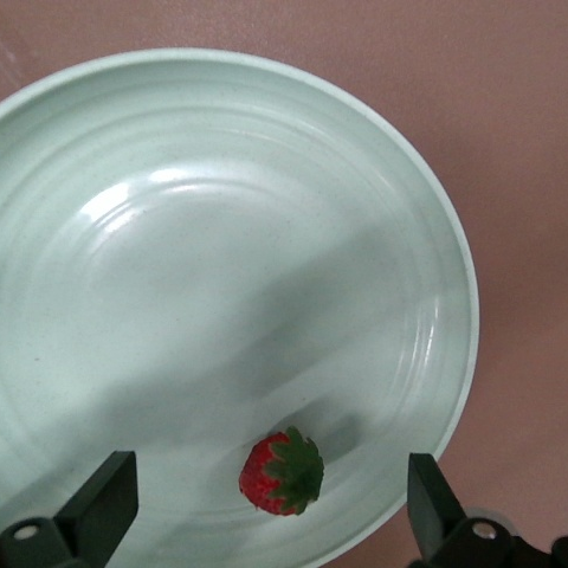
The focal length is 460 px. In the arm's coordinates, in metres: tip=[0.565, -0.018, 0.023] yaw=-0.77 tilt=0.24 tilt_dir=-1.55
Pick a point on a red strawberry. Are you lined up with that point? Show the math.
Red strawberry: pixel (282, 473)
Where the gripper would land: (267, 424)
Error right in the picture ~ 0.003 m
Error up in the picture ~ -0.011 m
Picture right, in the arm's axes = (cos(yaw), sin(yaw)) = (cos(-0.77), sin(-0.77)) = (0.718, -0.696)
Picture up, in the arm's axes = (-sin(yaw), cos(yaw)) = (0.696, 0.718)
Move = error right * picture right + error up * picture up = 0.003 * (0.718, -0.696) + (-0.011) * (0.696, 0.718) = (-0.006, -0.010) m
Target = tip + move = (0.565, -0.018) + (-0.006, -0.010) = (0.559, -0.028) m
Length of the move = sqrt((-0.006)**2 + (-0.010)**2) = 0.012 m
Lined up (within 0.02 m)? 0.012 < 0.02, so yes
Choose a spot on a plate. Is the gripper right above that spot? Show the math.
Plate: pixel (189, 255)
Where the gripper would land: (267, 424)
Error right in the picture ~ -0.026 m
Error up in the picture ~ 0.073 m
Picture right, in the arm's axes = (cos(yaw), sin(yaw)) = (cos(-0.77), sin(-0.77)) = (0.718, -0.696)
Picture up, in the arm's axes = (-sin(yaw), cos(yaw)) = (0.696, 0.718)
Move = error right * picture right + error up * picture up = -0.026 * (0.718, -0.696) + 0.073 * (0.696, 0.718) = (0.032, 0.071) m
Target = tip + move = (0.565, -0.018) + (0.032, 0.071) = (0.597, 0.053) m
Length of the move = sqrt(0.032**2 + 0.071**2) = 0.078 m
Lined up (within 0.02 m)? 0.078 >= 0.02, so no
